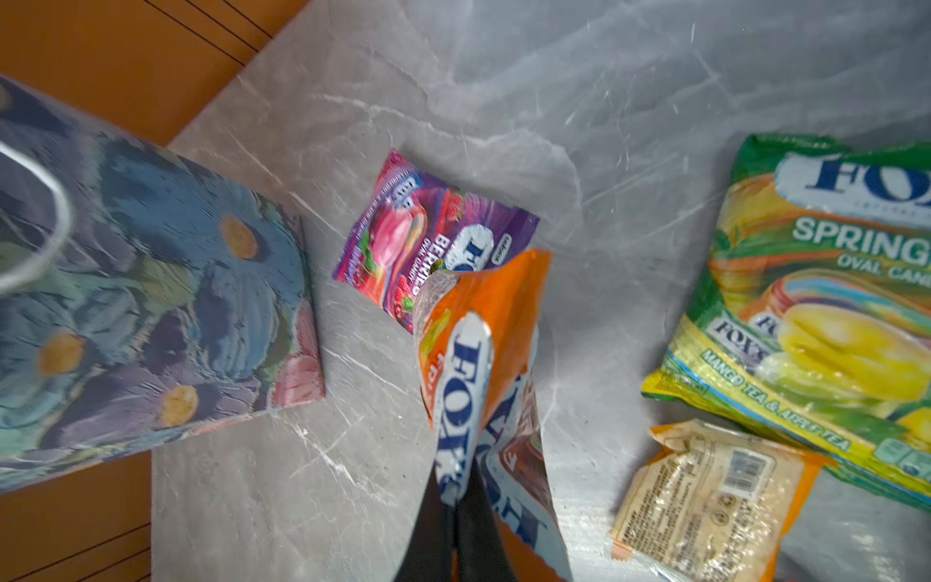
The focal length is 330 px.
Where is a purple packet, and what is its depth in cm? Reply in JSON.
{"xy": [428, 227], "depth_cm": 27.0}
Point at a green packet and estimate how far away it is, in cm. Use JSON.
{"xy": [800, 350], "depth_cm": 15.7}
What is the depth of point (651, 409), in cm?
21.0
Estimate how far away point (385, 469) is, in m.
0.308
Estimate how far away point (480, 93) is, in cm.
29.4
